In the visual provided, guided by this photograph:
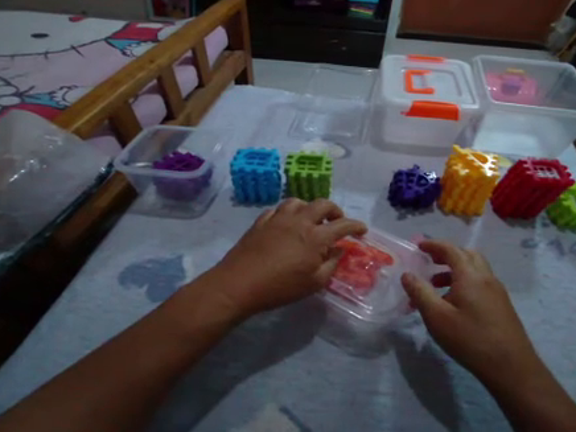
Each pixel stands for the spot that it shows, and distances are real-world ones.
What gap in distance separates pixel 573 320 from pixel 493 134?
33.4 centimetres

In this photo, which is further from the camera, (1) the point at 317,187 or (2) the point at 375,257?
(1) the point at 317,187

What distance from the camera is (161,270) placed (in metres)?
0.474

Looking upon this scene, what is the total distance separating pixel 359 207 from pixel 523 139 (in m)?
0.308

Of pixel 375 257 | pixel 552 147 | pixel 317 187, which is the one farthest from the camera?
pixel 552 147

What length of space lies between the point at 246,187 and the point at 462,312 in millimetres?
295

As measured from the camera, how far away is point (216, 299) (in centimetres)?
29.5

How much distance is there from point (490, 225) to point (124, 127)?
55.7 centimetres

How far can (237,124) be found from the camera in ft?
2.099

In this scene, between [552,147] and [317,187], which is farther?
[552,147]

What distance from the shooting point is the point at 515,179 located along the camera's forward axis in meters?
0.450

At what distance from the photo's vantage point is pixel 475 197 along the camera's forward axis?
47.2 cm

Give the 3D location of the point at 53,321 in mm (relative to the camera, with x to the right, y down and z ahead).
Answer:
(-208, 119, 436)

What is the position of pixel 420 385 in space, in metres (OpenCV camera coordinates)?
(0.114, 0.185, 0.384)

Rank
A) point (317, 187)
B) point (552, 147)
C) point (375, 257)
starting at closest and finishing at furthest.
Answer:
1. point (375, 257)
2. point (317, 187)
3. point (552, 147)

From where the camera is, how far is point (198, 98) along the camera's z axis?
86.2 cm

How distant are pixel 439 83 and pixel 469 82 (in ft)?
0.146

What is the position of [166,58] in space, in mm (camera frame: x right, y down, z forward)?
(-210, -358, 674)

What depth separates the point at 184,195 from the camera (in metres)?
0.497

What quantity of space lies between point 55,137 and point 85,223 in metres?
0.180

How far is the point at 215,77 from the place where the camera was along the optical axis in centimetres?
92.8

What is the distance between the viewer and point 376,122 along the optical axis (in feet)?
2.033
